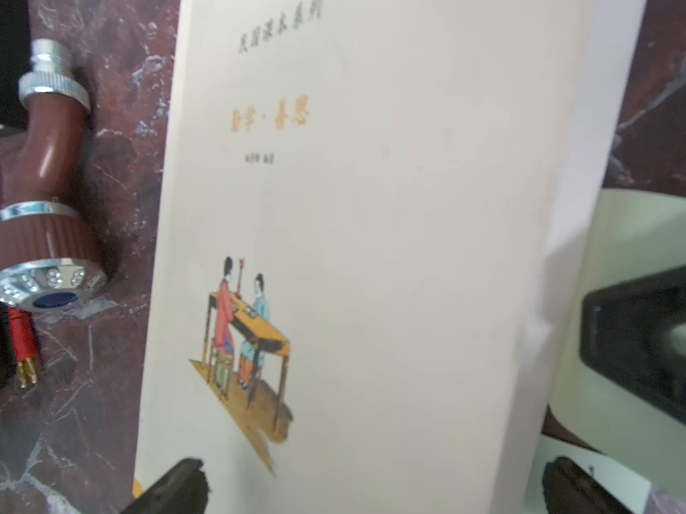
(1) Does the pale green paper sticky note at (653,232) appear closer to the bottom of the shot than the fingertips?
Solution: No.
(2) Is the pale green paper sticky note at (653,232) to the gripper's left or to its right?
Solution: With the gripper as reference, the pale green paper sticky note at (653,232) sits to the right.
